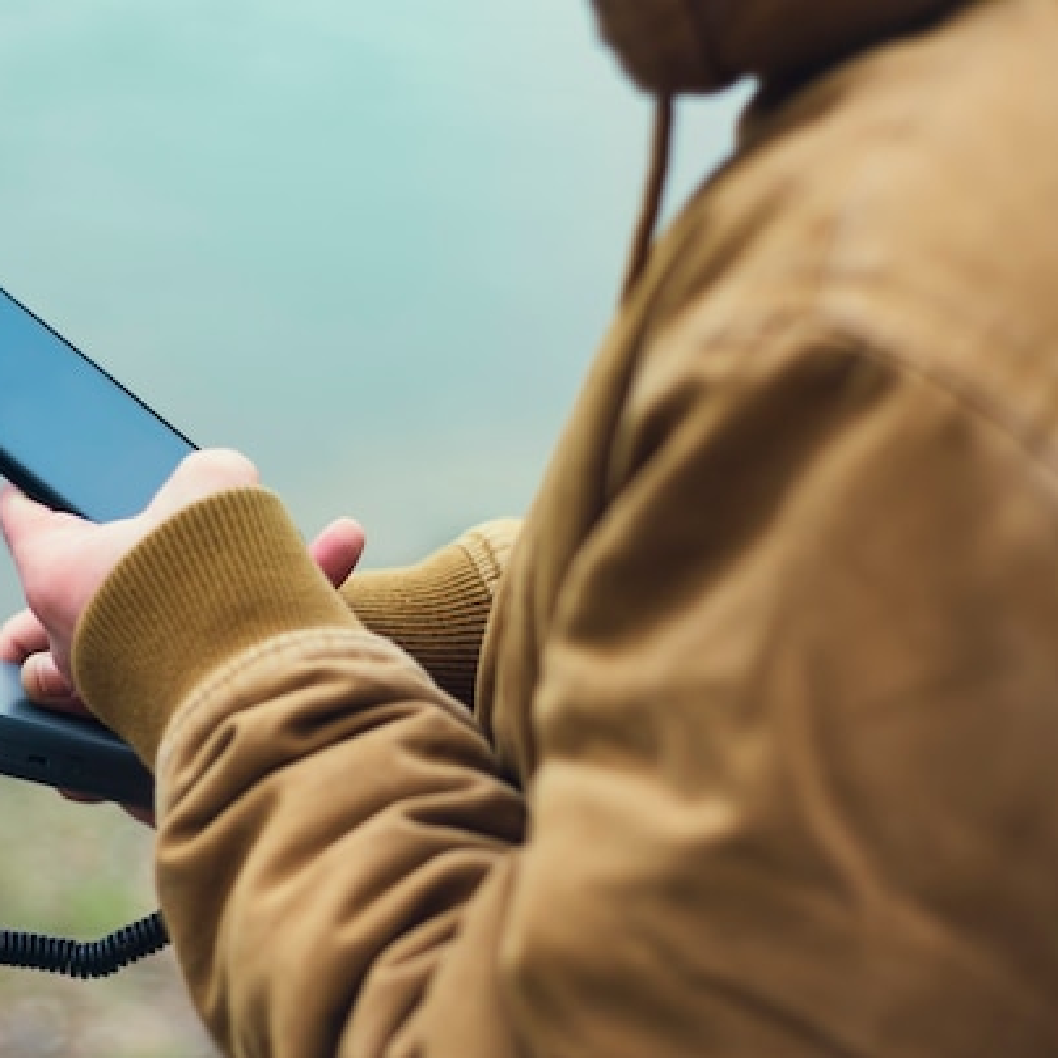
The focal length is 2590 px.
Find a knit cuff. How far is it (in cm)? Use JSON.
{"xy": [195, 608], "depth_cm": 89.4}
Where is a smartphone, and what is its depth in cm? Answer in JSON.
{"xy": [27, 401], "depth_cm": 112.1}
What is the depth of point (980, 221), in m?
0.684
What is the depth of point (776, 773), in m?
0.712
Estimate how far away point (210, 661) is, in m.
0.886
